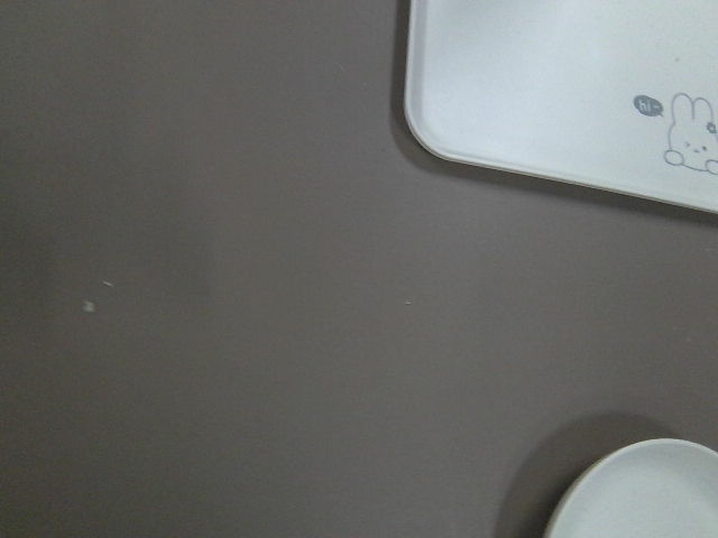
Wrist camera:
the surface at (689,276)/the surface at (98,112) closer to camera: surface at (98,112)
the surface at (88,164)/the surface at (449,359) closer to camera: surface at (88,164)
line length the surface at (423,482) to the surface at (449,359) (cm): 7.7
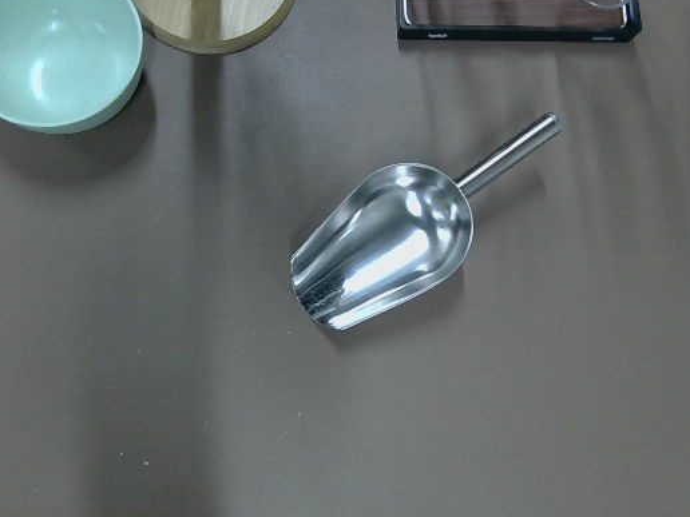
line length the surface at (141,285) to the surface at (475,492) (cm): 30.3
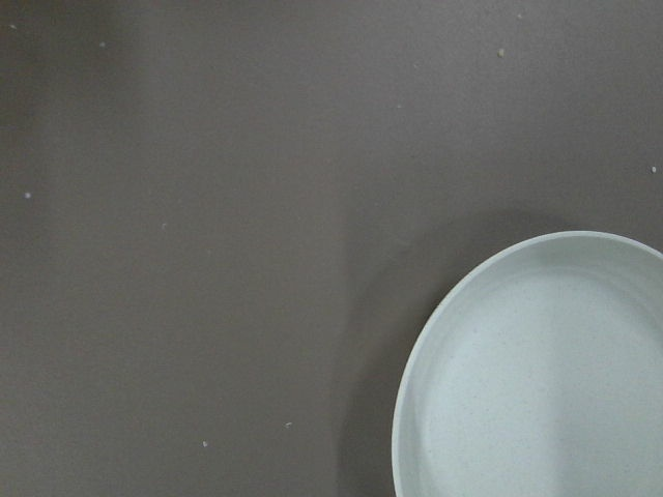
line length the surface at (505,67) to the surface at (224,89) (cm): 13.6
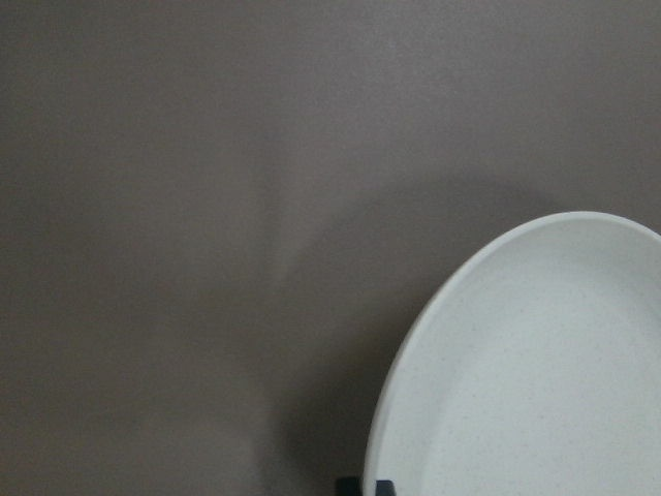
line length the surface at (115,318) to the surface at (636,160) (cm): 25.7
